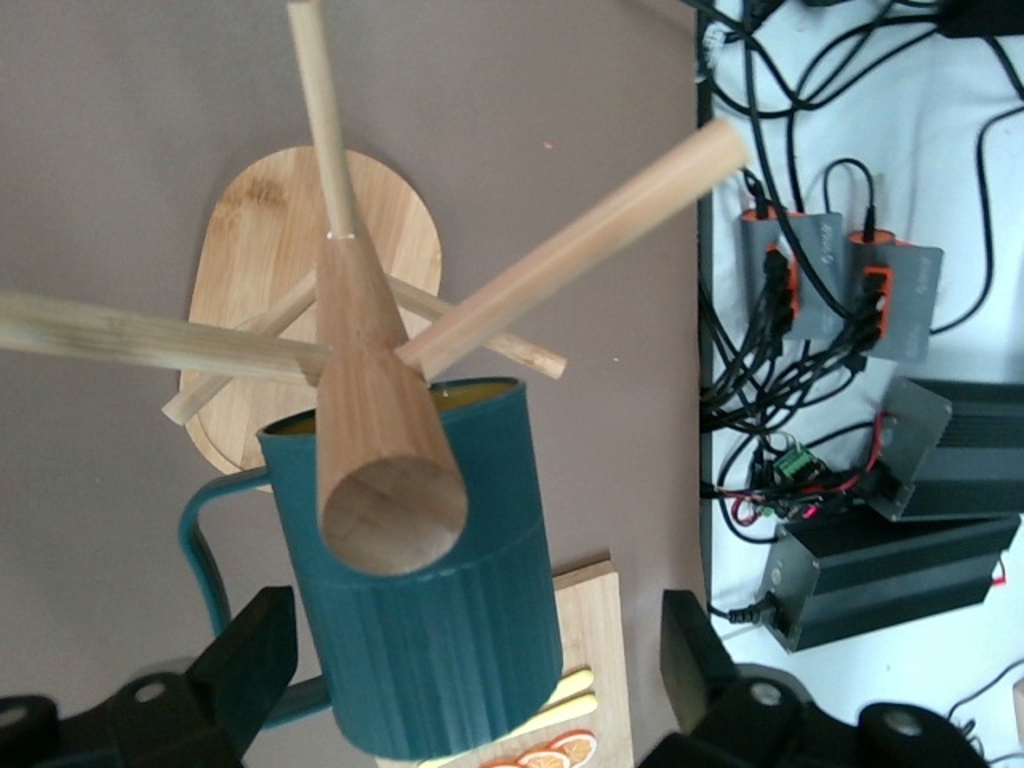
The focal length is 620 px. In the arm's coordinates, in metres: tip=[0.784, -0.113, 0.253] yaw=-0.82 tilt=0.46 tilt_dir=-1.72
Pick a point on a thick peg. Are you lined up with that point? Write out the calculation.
Thick peg: pixel (378, 434)
Where the gripper would land: (478, 625)
Gap right in the image: about -0.020 m
Gap up in the image: about 0.078 m
Image right, in the arm's axes = (cos(yaw), sin(yaw)) = (cos(-0.82), sin(-0.82)) = (0.682, -0.731)
Image up, in the arm's axes = (-sin(yaw), cos(yaw)) = (0.731, 0.682)
Move = gap right * image right + gap up * image up = -0.020 * (0.682, -0.731) + 0.078 * (0.731, 0.682) = (0.043, 0.068) m
Target = tip + move = (0.784, -0.113) + (0.043, 0.068) = (0.827, -0.045) m
Distance to move = sqrt(0.043^2 + 0.068^2) = 0.080 m
Lined up (within 0.02 m)? 0.080 >= 0.02, so no
